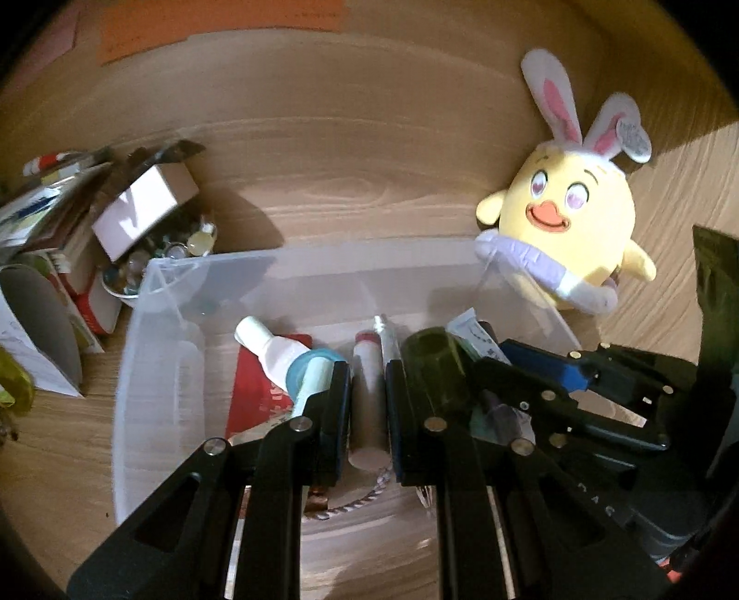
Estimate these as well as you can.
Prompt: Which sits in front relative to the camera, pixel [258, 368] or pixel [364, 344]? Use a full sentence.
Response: In this photo, of pixel [258, 368] and pixel [364, 344], the one closer to the camera is pixel [364, 344].

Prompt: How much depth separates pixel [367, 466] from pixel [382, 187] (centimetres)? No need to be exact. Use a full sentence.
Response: In this image, pixel [382, 187] is behind pixel [367, 466] by roughly 18 centimetres.

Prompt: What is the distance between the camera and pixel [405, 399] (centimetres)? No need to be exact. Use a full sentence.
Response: From where the picture was taken, pixel [405, 399] is about 9 centimetres away.

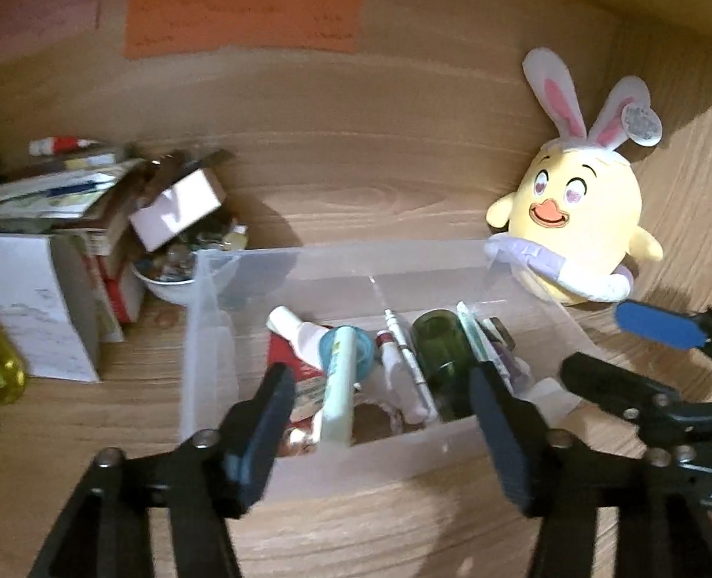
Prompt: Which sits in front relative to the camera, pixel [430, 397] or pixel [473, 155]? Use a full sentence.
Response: In this photo, of pixel [430, 397] and pixel [473, 155], the one closer to the camera is pixel [430, 397].

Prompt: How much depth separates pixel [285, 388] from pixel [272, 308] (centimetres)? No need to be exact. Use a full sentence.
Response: In this image, pixel [272, 308] is behind pixel [285, 388] by roughly 18 centimetres.

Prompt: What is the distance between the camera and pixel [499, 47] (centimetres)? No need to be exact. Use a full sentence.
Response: From where the picture was taken, pixel [499, 47] is about 28 centimetres away.

